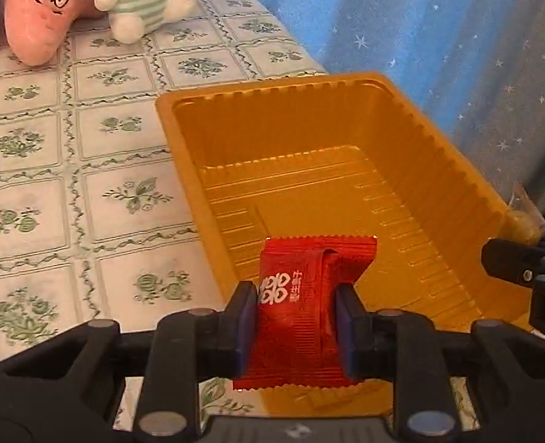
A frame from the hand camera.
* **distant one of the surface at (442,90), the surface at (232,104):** The surface at (442,90)
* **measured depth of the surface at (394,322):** 3.9 inches
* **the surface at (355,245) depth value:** 6.1 inches
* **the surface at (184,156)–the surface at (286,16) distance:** 24.7 inches
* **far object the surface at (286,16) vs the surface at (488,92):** The surface at (488,92)
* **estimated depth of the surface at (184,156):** 11.6 inches
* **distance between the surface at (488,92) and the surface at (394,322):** 42.9 inches
